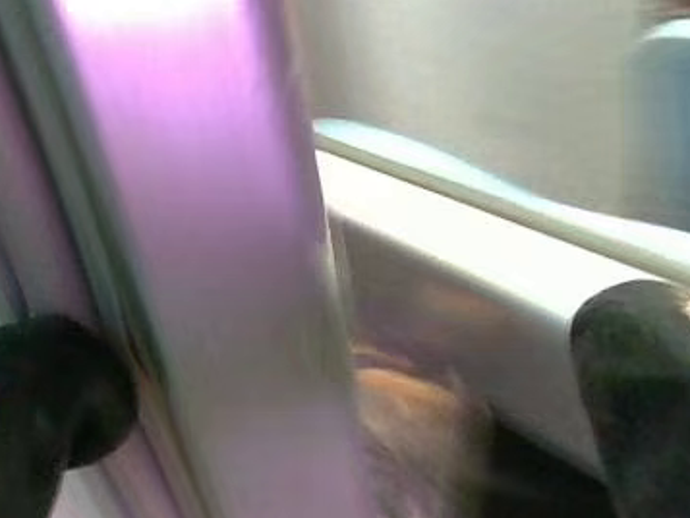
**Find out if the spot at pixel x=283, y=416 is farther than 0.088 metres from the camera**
Yep.

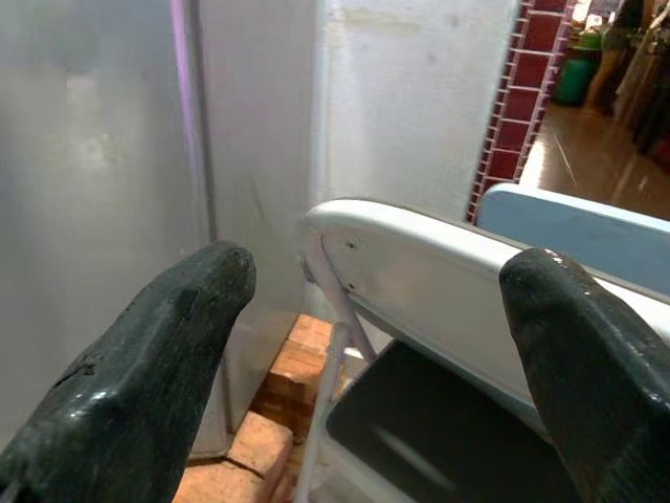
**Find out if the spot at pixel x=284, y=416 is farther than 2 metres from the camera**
Nope.

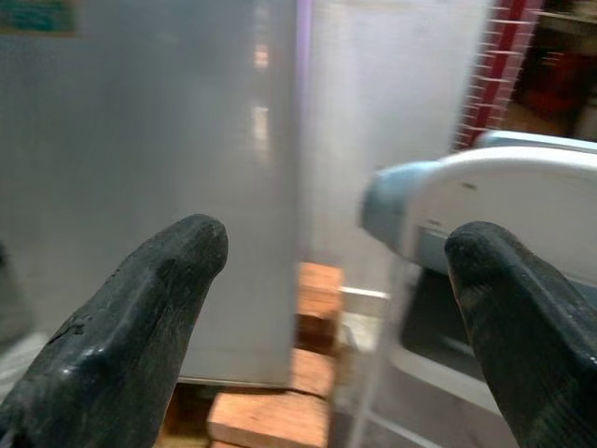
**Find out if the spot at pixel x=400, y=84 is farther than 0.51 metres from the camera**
Yep.

